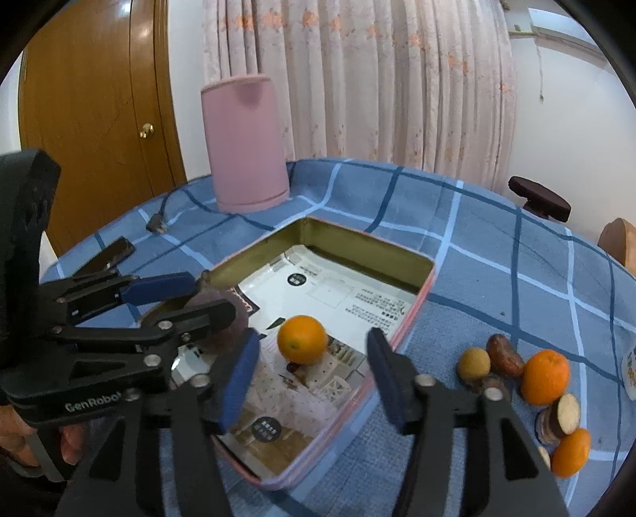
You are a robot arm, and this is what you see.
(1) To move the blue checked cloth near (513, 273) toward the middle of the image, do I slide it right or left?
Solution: left
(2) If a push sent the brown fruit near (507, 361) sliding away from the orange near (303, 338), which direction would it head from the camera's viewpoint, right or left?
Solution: right
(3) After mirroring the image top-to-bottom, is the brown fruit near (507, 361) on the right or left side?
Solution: right
